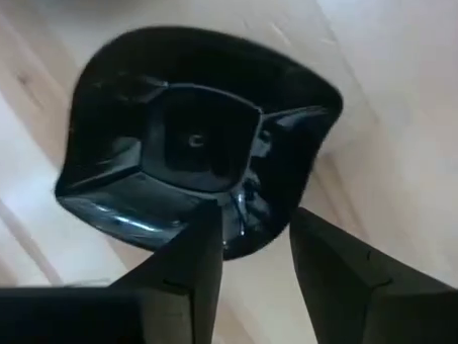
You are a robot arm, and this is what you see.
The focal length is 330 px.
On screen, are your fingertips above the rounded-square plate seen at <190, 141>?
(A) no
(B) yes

(A) no

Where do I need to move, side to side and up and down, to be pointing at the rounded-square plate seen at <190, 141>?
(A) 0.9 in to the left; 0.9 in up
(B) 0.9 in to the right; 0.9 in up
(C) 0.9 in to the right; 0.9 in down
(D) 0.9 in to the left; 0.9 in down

(A) 0.9 in to the left; 0.9 in up

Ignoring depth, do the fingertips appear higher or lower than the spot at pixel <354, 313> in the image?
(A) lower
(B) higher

(B) higher

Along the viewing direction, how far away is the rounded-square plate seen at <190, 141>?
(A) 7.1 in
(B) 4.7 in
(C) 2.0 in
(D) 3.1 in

(B) 4.7 in

